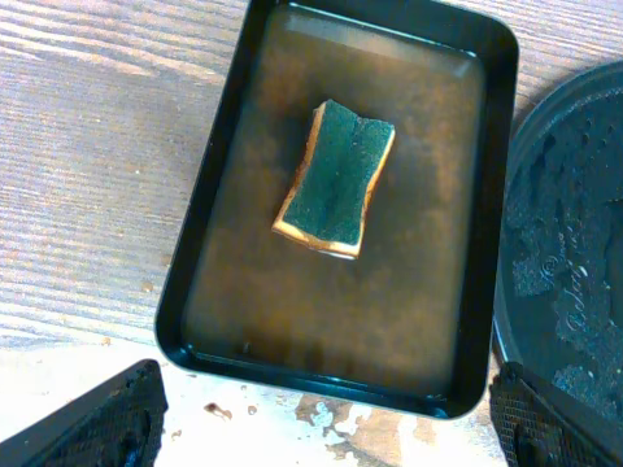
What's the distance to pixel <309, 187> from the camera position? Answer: Depth: 25.9 cm.
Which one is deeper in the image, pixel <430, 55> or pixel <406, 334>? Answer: It would be pixel <430, 55>.
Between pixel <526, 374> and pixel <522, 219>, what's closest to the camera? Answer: pixel <526, 374>
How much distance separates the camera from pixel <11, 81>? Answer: Estimated at 28.7 cm.
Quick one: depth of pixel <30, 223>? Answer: Estimated at 26.8 cm.
